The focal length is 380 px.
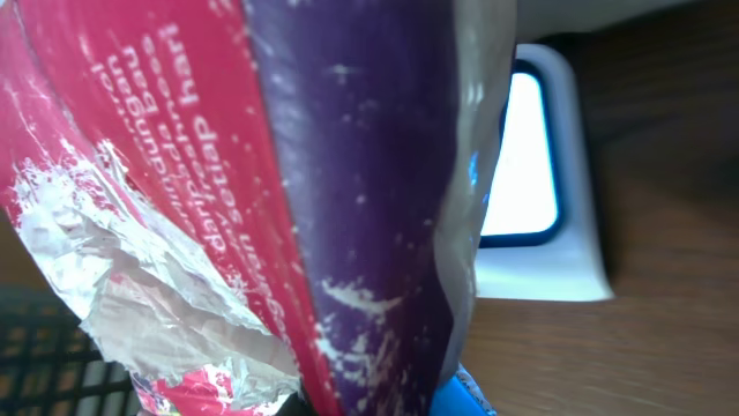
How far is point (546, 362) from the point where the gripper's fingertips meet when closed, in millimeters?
161

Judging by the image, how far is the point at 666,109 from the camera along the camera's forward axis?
20.0 centimetres

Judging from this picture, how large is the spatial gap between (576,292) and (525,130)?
0.098m

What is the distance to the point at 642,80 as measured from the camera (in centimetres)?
21.0

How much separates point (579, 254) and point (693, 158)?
3.94 inches

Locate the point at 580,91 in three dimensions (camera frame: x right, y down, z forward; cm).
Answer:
(13.4, -7.1, 23.2)

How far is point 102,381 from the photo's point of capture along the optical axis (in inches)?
14.43

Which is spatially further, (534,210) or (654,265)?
(654,265)

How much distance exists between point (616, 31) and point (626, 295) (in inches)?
6.14

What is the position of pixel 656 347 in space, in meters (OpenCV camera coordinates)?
(0.142, 0.069, 0.181)

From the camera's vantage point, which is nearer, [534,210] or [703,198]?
[534,210]

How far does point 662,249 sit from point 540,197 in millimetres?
87

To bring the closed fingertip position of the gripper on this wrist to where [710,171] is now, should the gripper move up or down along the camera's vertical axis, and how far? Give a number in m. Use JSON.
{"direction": "up", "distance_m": 0.052}

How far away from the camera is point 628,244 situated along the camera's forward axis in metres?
0.197

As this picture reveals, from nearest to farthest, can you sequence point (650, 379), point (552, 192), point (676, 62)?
1. point (552, 192)
2. point (650, 379)
3. point (676, 62)

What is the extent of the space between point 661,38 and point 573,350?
0.181m

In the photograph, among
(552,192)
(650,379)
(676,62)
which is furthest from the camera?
(676,62)

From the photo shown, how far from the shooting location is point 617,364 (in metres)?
0.189

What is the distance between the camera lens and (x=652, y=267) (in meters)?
0.189

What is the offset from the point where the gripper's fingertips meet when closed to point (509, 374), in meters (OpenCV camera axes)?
(0.085, 0.064, 0.124)

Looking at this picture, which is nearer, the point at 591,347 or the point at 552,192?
the point at 552,192

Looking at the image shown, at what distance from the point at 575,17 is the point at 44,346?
1.657ft

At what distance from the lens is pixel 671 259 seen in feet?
0.607

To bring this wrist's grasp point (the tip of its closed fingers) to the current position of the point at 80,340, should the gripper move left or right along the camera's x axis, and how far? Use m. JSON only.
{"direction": "left", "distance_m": 0.277}

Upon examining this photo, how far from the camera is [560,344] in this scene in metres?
0.206

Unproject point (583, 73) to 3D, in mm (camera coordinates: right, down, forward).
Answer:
(135, -83, 231)

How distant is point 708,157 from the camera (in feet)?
0.606
